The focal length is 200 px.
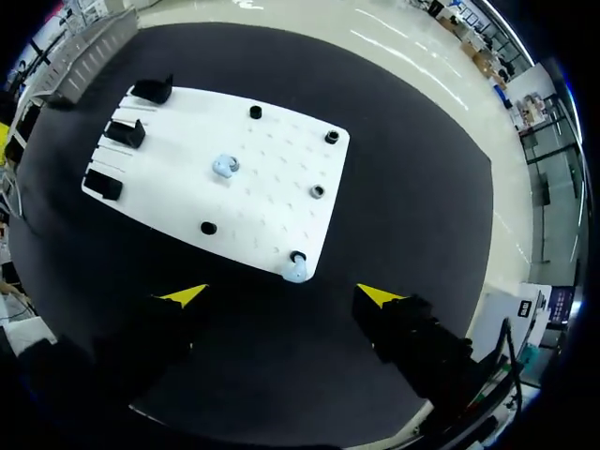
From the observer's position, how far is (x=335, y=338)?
0.177m

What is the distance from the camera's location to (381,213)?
19.5cm

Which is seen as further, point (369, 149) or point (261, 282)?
point (369, 149)

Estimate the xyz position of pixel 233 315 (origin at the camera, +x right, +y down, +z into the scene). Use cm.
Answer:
(-5.1, 9.0, 16.5)

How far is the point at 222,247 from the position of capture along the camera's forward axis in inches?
6.54

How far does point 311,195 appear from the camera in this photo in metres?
0.179

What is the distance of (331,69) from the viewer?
208 millimetres

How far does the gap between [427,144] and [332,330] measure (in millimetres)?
273

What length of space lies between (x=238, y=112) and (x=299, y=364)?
0.273 metres

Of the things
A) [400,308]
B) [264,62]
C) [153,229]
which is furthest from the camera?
[264,62]

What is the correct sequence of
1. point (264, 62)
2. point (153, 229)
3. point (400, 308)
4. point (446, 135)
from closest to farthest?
point (400, 308), point (153, 229), point (264, 62), point (446, 135)

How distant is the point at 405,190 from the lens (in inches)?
7.98

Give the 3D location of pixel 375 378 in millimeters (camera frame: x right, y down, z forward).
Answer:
(114, 210, 179)

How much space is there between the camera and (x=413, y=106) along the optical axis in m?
0.224

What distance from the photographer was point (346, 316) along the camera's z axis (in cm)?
18.0

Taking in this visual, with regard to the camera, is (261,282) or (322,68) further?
(322,68)

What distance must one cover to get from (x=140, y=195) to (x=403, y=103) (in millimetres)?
357

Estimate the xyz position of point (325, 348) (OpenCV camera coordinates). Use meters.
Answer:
(0.039, 0.136, 0.175)

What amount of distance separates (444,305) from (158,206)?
0.380 metres

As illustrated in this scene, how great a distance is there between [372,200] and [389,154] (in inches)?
2.58

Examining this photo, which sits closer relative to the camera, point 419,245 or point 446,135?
point 419,245

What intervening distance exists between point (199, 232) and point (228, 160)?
6.9cm

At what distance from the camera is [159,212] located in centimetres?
16.0
